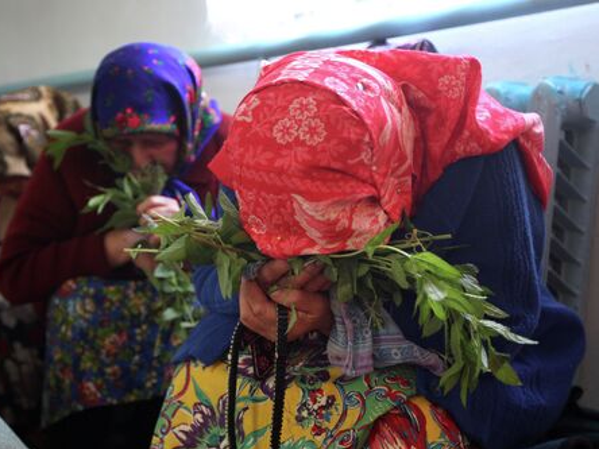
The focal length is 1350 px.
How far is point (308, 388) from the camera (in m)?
1.772
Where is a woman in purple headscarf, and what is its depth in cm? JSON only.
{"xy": [99, 262], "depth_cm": 248.3}
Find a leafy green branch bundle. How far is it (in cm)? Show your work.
Location: (362, 285)
Endpoints: (157, 220), (532, 341)
Span in the image = √((532 − 157)² + (341 − 220)²) = 394 px
True span ≈ 49.8 cm
Depth = focal length × true span ÷ span in the image = 1350 × 49.8 ÷ 394 = 170.6 cm
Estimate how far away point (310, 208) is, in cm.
164.9
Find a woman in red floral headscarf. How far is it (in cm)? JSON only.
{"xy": [336, 362], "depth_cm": 173.6}
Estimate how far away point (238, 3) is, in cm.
294.1
